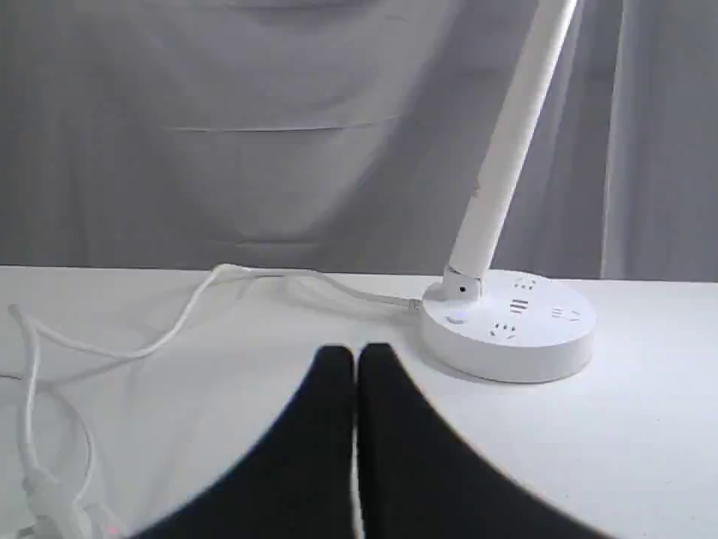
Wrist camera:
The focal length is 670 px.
**Question:** Give me the range from the camera to the spot at column 0, row 99. I need it in metres. Format: JSON
**Answer:** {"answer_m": 1.52}

**Question:** Estimate how far from the lens the spot at column 679, row 255 is. I need it in metres. Format: JSON
**Answer:** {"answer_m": 1.44}

**Question:** Determine the distance from the spot at column 679, row 255 to the spot at column 0, row 99. I need it in metres. Format: JSON
**Answer:** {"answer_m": 1.54}

**Question:** From the viewpoint of this shot, is the spot at column 584, row 353 under 1 metre away? Format: JSON
**Answer:** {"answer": true}

**Question:** Give me the range from the camera to the spot at column 60, row 441. I need it in metres. Format: JSON
**Answer:** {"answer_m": 0.48}

**Question:** The spot at column 571, row 58 is how far from the camera in metres? Format: JSON
**Answer:** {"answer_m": 1.33}

**Question:** Range to the spot at column 659, row 165 in metres? Format: JSON
**Answer:** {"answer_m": 1.38}

**Question:** how far the spot at column 584, row 353 from the spot at column 60, row 441
I need it in metres. Format: JSON
**Answer:** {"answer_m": 0.41}

